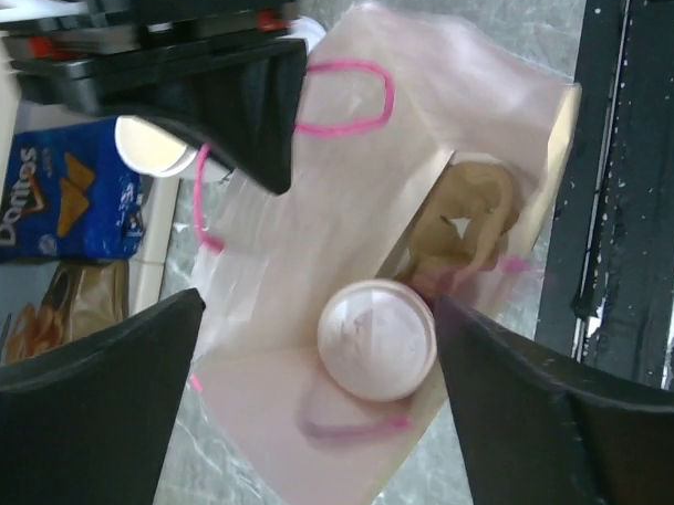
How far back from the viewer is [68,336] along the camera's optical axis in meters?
0.495

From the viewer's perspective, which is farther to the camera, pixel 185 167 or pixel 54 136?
pixel 54 136

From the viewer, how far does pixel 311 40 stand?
480 mm

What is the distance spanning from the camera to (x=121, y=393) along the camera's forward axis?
96 mm

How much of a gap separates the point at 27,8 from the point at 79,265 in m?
0.451

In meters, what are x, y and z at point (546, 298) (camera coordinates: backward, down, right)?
(-0.406, 0.044, 0.196)

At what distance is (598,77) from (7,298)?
70.9 cm

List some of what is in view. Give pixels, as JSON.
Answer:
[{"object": "takeout coffee", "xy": [375, 340]}]

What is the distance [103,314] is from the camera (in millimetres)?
502

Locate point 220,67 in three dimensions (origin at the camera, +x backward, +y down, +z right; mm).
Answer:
(-168, -72, -45)

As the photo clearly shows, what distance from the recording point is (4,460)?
2.48 inches

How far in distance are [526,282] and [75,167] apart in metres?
0.525

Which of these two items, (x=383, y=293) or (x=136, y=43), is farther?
(x=383, y=293)

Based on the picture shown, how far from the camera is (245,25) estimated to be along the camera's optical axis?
0.169 metres

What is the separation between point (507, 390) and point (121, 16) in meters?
0.144

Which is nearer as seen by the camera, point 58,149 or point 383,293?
point 383,293

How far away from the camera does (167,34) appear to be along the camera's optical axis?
0.149m

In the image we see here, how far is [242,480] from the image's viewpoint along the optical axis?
19.41 inches
